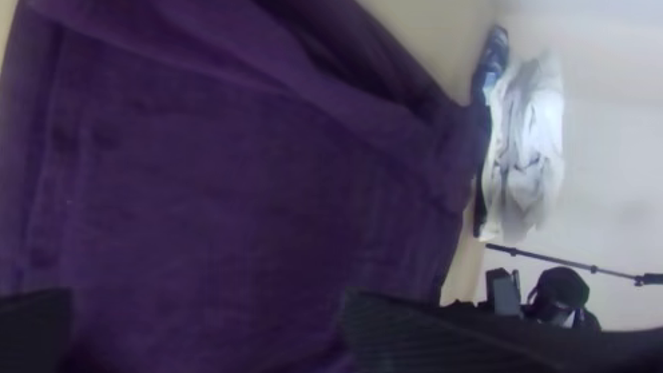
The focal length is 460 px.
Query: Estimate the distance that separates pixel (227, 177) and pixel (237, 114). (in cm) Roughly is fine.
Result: approximately 4 cm
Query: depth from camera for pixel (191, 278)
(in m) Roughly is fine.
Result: approximately 0.24 m
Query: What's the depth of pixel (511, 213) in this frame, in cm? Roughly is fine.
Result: approximately 80 cm
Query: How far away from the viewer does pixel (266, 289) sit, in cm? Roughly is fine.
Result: approximately 29 cm
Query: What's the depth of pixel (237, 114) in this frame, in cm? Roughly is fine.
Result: approximately 25 cm
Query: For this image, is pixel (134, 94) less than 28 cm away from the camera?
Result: yes
